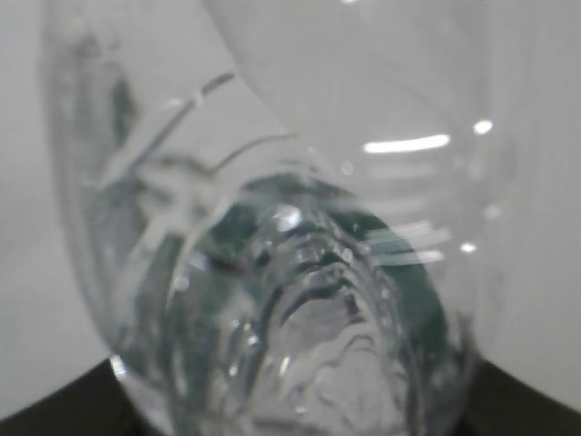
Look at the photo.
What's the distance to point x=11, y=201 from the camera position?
21.8 centimetres
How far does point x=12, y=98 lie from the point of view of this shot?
23.4 centimetres
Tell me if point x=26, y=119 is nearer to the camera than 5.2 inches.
Nope
